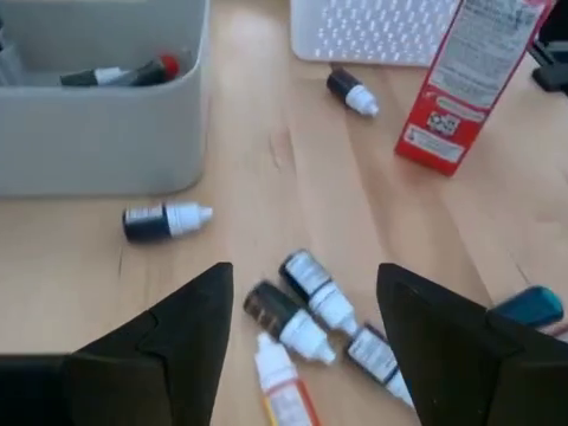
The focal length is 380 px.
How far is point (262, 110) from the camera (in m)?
0.285
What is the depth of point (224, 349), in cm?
9.5
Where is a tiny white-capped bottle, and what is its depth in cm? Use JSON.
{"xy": [289, 406], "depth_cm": 15.3}
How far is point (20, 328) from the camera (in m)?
0.182
